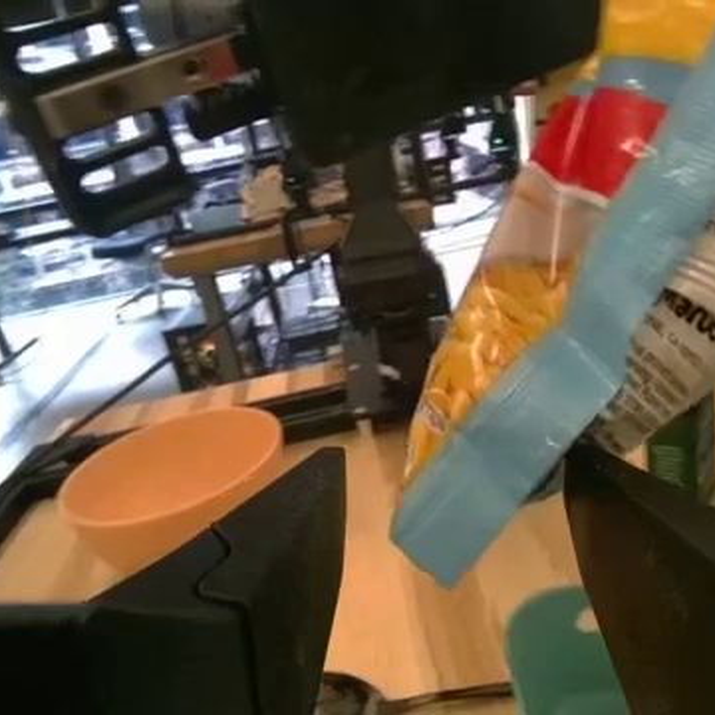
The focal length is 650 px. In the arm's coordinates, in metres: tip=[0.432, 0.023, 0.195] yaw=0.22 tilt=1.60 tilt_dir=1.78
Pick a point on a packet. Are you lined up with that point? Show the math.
Packet: pixel (586, 251)
Spot straight below the gripper: below the image
Gap right in the image ≈ 0.025 m
Gap up in the image ≈ -0.002 m
Image right, in the arm's axes = (cos(yaw), sin(yaw)) = (cos(0.22), sin(0.22)) = (0.976, 0.218)
Image up, in the arm's axes = (-sin(yaw), cos(yaw)) = (-0.218, 0.976)
Move = gap right * image right + gap up * image up = 0.025 * (0.976, 0.218) + (-0.002) * (-0.218, 0.976) = (0.025, 0.003) m
Goal = tip + move = (0.432, 0.023) + (0.025, 0.003) = (0.457, 0.026) m
Distance to move = sqrt(0.025^2 + 0.003^2) = 0.025 m
Lined up (within 0.02 m)? 0.025 >= 0.02, so no
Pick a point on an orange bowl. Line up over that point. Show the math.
Orange bowl: pixel (167, 479)
Spot straight below the gripper: below the image
Gap right in the image ≈ -0.228 m
Gap up in the image ≈ 0.342 m
Image right, in the arm's axes = (cos(yaw), sin(yaw)) = (cos(0.22), sin(0.22)) = (0.976, 0.218)
Image up, in the arm's axes = (-sin(yaw), cos(yaw)) = (-0.218, 0.976)
Move = gap right * image right + gap up * image up = -0.228 * (0.976, 0.218) + 0.342 * (-0.218, 0.976) = (-0.297, 0.284) m
Goal = tip + move = (0.432, 0.023) + (-0.297, 0.284) = (0.135, 0.307) m
Distance to move = sqrt((-0.297)^2 + 0.284^2) = 0.411 m
Lined up before the move (within 0.02 m)? 0.411 >= 0.02, so no
